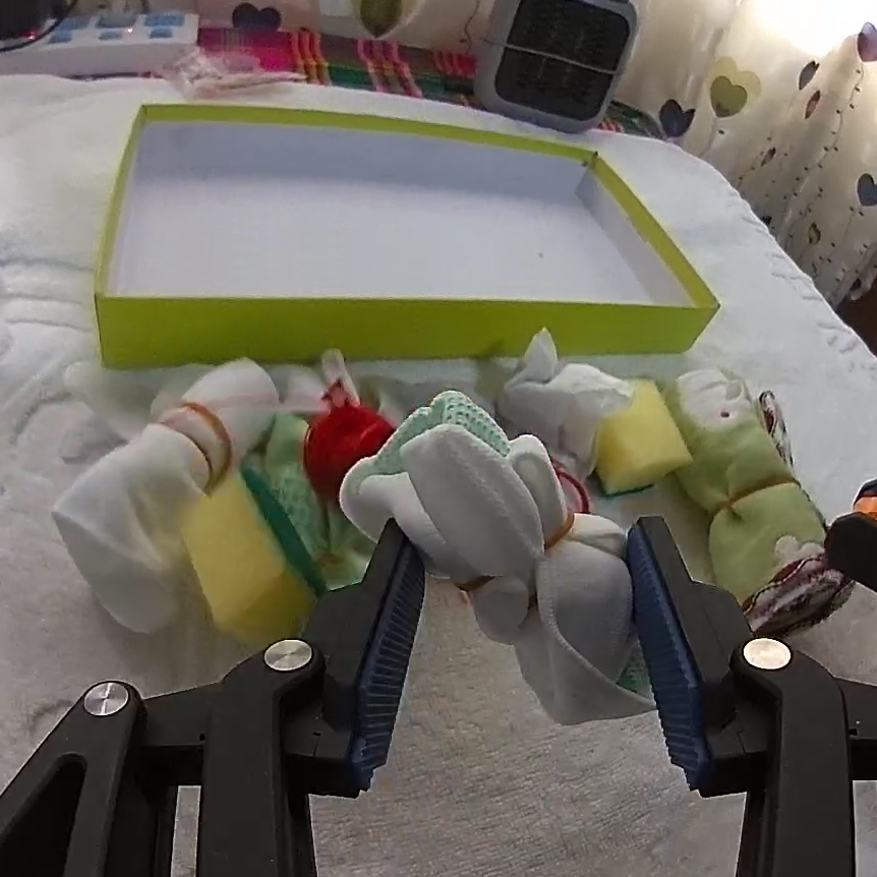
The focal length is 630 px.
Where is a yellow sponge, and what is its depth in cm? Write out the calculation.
Location: (638, 442)
Edges: (594, 457), (672, 418)
Apparent size = sqrt((672 - 594)^2 + (457 - 418)^2) = 87 px
Real size: about 3.4 cm
Distance = focal length * real size / apparent size = 630 * 3.4 / 87 = 24.6 cm
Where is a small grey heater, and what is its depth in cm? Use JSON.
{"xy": [553, 51], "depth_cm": 45.0}
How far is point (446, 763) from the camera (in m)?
0.152
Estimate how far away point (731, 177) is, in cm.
79.1
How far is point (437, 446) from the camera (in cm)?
10.5
